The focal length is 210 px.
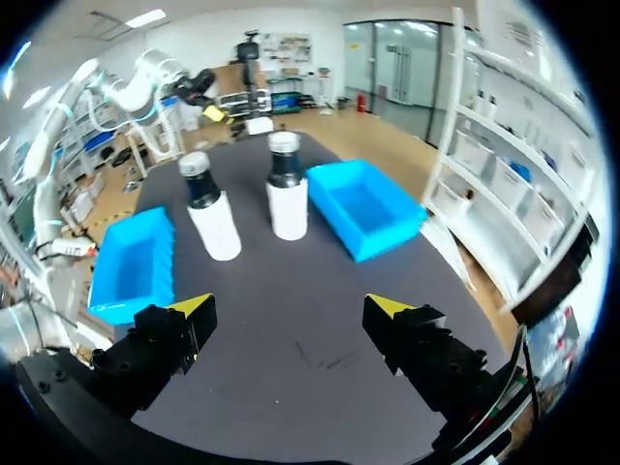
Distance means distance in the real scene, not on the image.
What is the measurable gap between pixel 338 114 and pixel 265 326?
13.801ft

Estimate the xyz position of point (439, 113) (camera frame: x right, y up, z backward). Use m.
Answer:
(2.323, 1.873, -2.410)

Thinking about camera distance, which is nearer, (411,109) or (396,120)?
(411,109)

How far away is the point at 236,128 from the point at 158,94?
2.622 m

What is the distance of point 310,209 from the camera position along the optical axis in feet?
1.524

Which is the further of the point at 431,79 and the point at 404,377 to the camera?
the point at 431,79

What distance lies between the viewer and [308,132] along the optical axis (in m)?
2.909

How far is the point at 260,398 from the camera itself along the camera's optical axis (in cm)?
20.3

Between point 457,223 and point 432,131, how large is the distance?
2.428 meters

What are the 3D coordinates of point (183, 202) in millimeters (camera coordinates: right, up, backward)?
(-309, 64, -486)

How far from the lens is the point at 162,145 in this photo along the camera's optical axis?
2.702 metres

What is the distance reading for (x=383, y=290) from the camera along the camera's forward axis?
1.054 ft

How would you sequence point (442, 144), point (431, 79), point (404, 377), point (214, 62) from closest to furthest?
point (404, 377)
point (442, 144)
point (431, 79)
point (214, 62)

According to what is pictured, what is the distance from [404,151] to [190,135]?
358.3 cm

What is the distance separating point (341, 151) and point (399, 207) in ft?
7.380

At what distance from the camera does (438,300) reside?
0.964ft

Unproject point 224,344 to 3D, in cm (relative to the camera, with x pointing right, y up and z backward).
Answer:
(-11.2, -17.6, -25.7)

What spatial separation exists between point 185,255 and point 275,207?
0.211 m

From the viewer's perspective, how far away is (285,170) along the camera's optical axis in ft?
0.998

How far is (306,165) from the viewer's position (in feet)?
2.004

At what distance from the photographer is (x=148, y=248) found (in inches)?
14.42

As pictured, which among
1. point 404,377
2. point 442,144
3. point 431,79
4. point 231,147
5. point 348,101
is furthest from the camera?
point 348,101

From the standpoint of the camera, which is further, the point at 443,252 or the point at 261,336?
the point at 443,252
